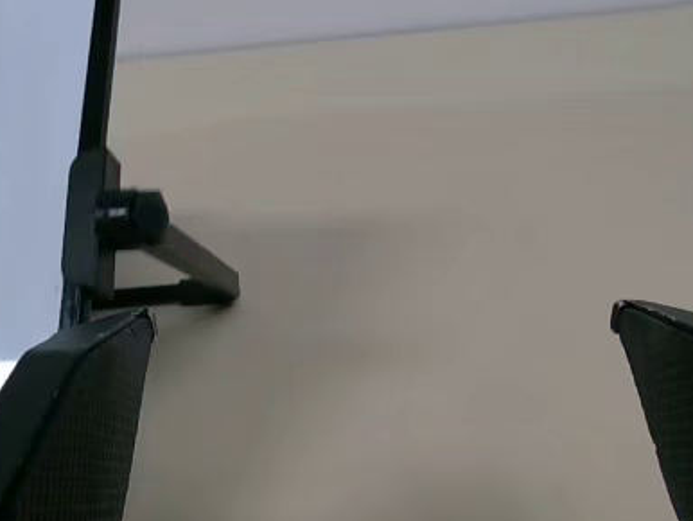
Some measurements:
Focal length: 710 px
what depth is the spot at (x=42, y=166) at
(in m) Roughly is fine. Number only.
0.18

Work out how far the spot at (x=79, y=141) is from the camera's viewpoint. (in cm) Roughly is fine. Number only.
18

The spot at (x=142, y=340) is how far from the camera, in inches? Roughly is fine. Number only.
4

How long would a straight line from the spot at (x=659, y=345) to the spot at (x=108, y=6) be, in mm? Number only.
169

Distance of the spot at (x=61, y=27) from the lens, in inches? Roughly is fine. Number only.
8

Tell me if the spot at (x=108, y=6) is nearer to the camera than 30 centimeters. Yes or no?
Yes

